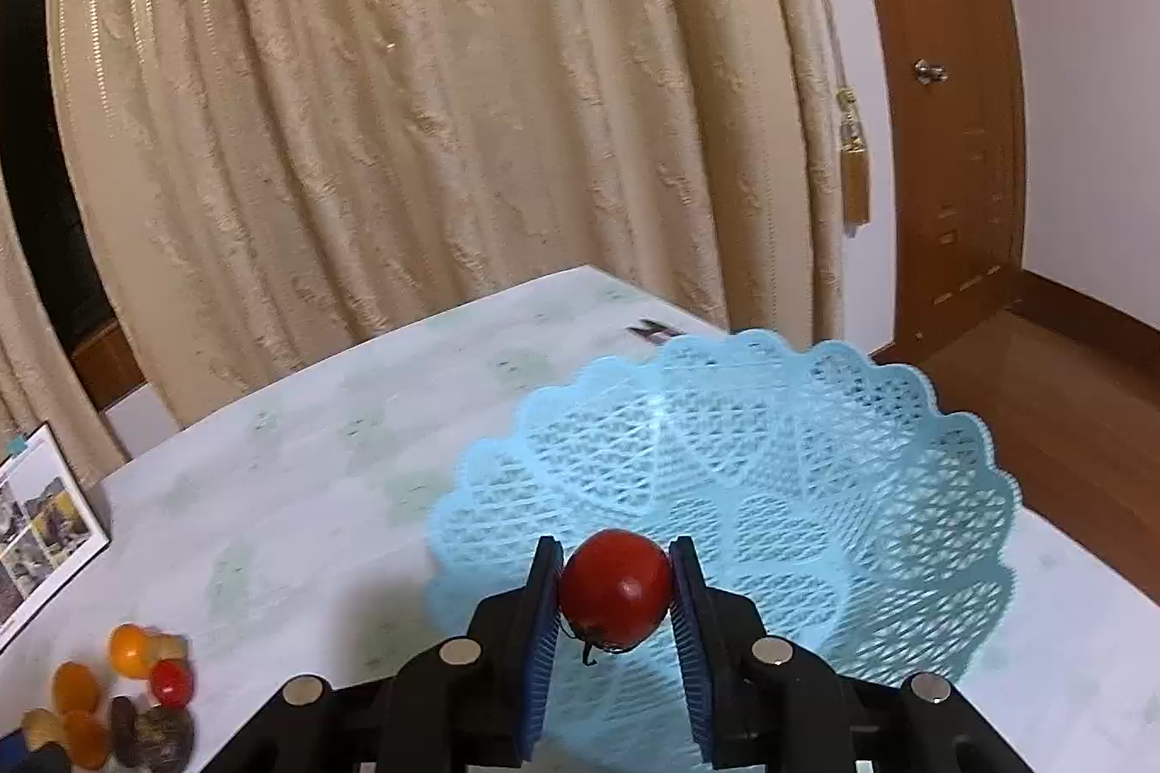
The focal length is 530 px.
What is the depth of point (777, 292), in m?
0.898
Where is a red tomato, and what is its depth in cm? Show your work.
Pixel: (618, 577)
Edge pixels: (563, 615), (669, 564)
Apparent size = √((669 - 563)² + (615 - 564)²) = 118 px
Actual size ≈ 2.5 cm
Depth = focal length · actual size / apparent size = 530 · 2.5 / 118 = 11.2 cm
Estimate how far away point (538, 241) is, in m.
0.801
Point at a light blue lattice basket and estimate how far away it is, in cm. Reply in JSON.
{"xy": [817, 477], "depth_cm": 23.5}
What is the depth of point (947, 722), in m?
0.052
